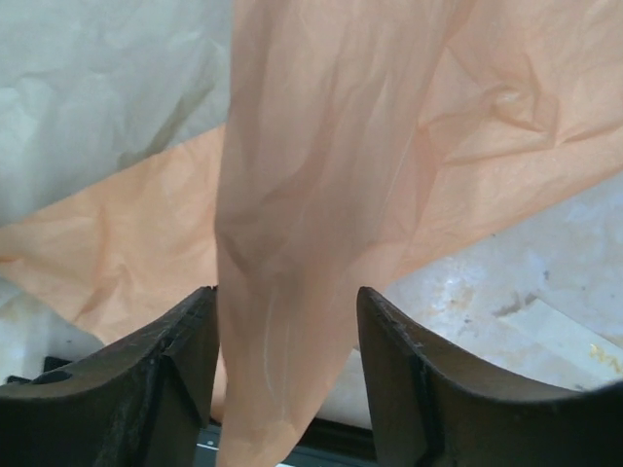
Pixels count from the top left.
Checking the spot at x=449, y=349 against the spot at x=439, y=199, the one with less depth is the spot at x=449, y=349.
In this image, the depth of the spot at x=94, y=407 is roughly 2.4 inches.
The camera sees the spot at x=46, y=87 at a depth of 11.4 inches.
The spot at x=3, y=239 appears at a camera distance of 10.6 inches.
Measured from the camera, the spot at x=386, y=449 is 4.5 inches away.
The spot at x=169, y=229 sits 10.0 inches from the camera.
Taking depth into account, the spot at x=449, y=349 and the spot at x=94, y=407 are 2.7 inches apart.
